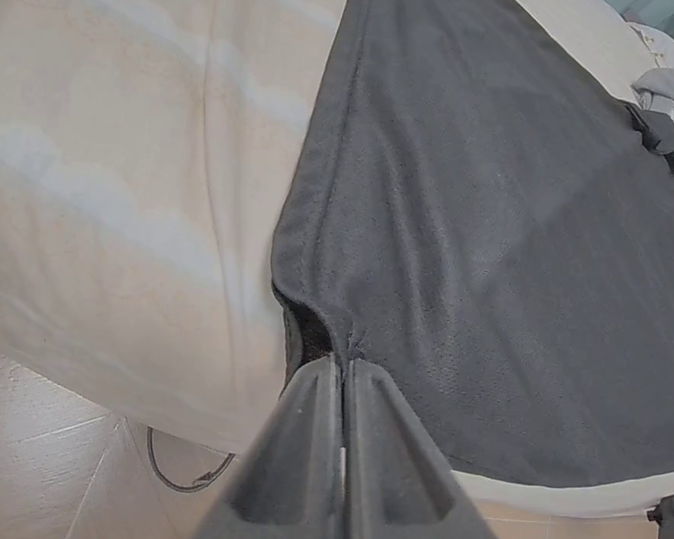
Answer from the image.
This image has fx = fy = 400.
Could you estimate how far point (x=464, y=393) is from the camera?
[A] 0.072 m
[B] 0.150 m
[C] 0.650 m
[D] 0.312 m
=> [B] 0.150 m
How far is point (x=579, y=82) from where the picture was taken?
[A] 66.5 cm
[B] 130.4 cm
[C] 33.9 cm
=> [C] 33.9 cm
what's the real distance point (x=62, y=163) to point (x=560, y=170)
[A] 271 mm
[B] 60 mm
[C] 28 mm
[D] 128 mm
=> [A] 271 mm
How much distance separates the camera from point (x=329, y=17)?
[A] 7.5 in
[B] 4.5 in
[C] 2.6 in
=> [A] 7.5 in
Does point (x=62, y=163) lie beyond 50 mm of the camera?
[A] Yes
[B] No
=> [A] Yes
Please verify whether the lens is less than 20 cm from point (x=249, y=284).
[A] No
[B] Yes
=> [B] Yes
